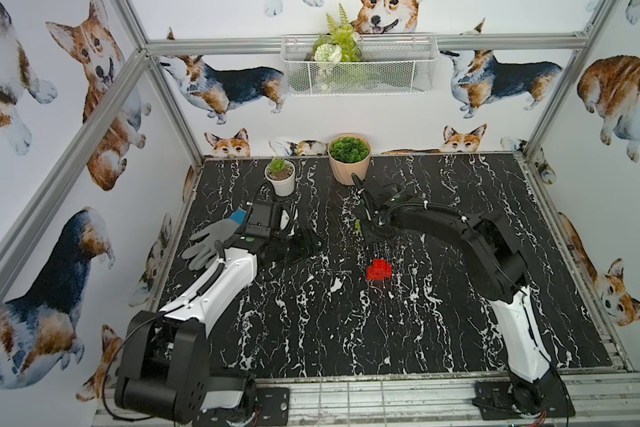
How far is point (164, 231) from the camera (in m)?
1.05
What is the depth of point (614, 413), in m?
0.75
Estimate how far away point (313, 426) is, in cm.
73.4
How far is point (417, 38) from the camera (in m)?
0.95
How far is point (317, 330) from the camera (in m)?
0.86
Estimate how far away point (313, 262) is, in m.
0.98
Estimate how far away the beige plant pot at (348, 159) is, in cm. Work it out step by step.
Real size ≈ 13.1 cm
Edge pixels: (327, 159), (370, 159)
Size in pixels = 370 − 327 = 43 px
Focal length ≈ 350 px
Depth = focal length × real size / size in pixels = 350 × 13.1 / 43 = 106.6 cm
